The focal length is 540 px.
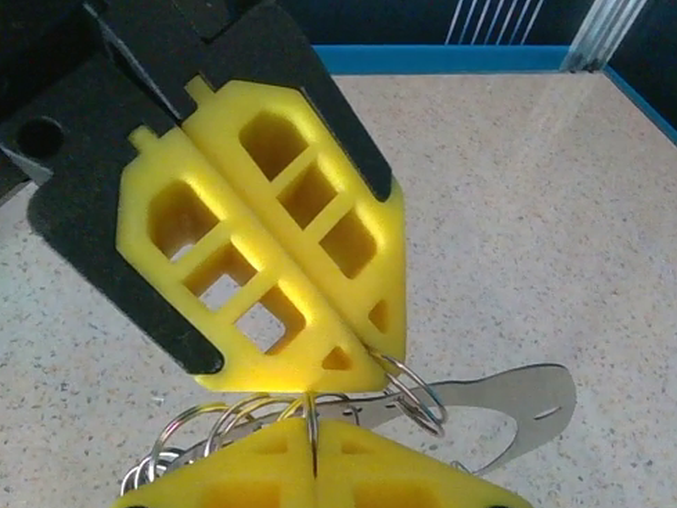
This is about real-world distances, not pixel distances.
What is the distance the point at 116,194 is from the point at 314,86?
0.037m

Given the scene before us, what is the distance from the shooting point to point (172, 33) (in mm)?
80

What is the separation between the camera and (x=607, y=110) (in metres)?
0.630

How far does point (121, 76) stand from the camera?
0.079m

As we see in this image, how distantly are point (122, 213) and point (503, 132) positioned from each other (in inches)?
21.18

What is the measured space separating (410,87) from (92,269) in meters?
0.550

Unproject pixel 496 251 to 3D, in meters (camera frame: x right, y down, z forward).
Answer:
(0.128, -0.002, 0.450)

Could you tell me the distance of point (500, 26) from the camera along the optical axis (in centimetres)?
68.7

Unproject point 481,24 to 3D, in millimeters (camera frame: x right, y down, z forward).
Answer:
(176, -285, 675)

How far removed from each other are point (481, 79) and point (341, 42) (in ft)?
0.551

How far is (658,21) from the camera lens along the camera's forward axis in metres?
0.662

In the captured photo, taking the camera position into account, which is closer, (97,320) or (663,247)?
(97,320)

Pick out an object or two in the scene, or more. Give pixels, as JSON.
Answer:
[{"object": "keyring", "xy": [410, 393]}]

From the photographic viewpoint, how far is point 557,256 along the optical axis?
458mm

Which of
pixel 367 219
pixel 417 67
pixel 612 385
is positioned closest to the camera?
pixel 367 219

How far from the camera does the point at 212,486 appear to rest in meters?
0.071

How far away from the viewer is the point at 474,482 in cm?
7.0

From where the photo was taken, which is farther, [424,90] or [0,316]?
[424,90]
